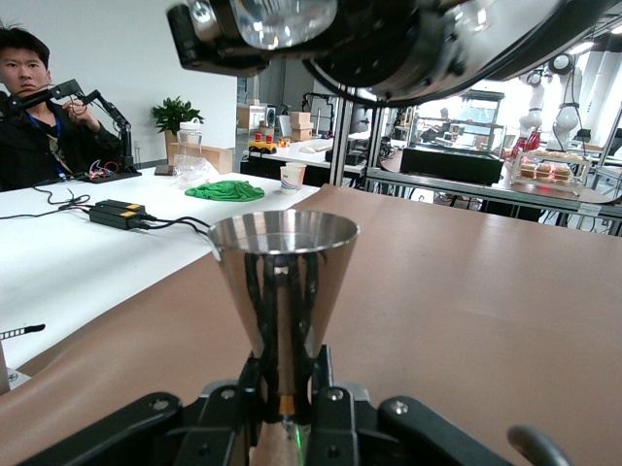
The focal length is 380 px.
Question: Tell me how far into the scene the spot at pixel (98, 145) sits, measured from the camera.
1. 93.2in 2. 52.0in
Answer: 2

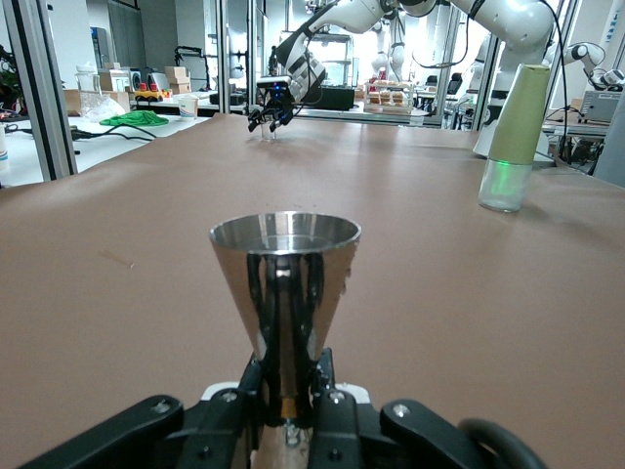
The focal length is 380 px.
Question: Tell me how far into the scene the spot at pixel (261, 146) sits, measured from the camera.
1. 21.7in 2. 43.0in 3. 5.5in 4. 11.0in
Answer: 2

